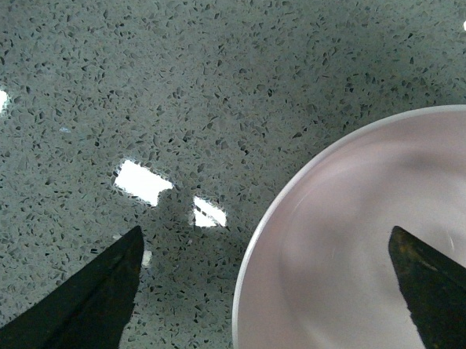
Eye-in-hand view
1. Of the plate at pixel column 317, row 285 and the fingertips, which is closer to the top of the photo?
the fingertips
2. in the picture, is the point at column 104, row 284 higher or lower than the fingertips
lower
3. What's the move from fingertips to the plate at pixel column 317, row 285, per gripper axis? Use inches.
right by 1.0 in; down by 1.3 in; forward by 0.3 in
